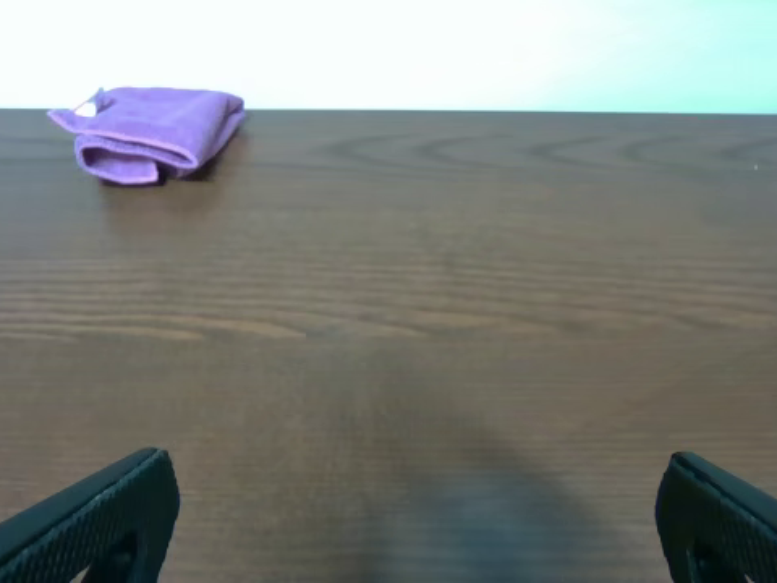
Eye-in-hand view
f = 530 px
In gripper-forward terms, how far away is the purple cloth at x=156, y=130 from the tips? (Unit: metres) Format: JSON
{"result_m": 0.380}
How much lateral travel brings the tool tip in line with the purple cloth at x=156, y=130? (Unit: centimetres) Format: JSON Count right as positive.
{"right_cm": -21.6}
